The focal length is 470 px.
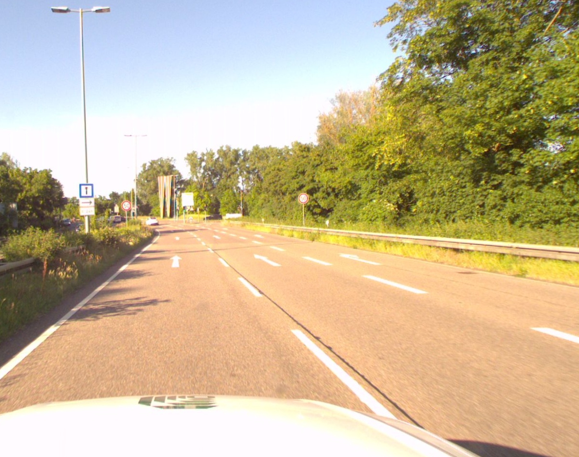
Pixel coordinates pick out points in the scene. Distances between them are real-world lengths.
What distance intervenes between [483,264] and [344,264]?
12.3 feet

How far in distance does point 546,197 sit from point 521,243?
21.1ft

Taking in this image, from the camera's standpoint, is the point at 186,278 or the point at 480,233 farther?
the point at 480,233

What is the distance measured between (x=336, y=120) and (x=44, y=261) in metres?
56.9

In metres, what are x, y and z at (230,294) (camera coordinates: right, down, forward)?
(-1.27, 1.33, 9.57)

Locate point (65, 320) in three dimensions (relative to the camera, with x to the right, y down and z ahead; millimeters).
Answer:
(-3443, 1418, 6644)

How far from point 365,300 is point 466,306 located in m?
1.58

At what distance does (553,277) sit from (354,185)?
21.4 meters

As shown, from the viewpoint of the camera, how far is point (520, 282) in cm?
1253

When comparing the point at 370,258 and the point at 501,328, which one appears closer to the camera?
the point at 501,328

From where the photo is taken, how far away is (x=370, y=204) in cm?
3198

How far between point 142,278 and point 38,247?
117 inches

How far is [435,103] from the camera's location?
25.0 meters

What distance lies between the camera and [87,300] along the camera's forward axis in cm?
842

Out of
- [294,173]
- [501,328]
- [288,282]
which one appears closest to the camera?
[501,328]

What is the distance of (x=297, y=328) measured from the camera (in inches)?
270

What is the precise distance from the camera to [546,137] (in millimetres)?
18565

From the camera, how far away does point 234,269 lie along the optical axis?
14518 millimetres

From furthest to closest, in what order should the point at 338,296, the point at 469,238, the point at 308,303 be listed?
1. the point at 469,238
2. the point at 338,296
3. the point at 308,303

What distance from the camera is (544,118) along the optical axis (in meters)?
19.2

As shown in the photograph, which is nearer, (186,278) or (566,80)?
(186,278)

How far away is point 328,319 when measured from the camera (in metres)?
7.56

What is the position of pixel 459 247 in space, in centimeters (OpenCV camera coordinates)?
(512, 59, 1688)
